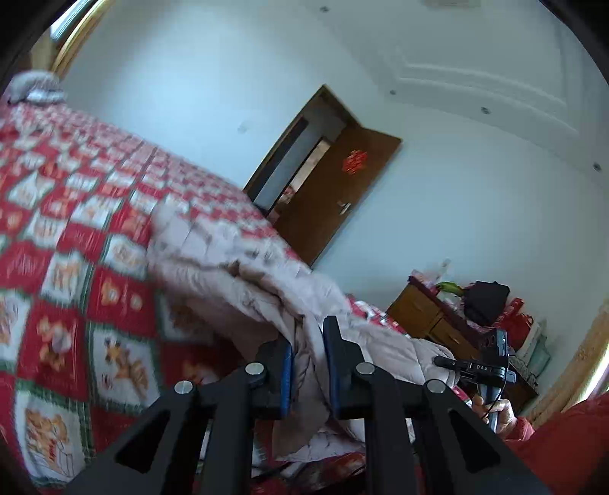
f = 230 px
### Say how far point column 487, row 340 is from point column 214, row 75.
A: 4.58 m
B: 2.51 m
B

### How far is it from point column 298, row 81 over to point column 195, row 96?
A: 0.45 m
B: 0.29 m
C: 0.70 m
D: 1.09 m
D

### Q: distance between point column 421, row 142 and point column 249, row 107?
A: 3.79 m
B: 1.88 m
B

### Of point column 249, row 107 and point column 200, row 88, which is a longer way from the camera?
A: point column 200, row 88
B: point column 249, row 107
B

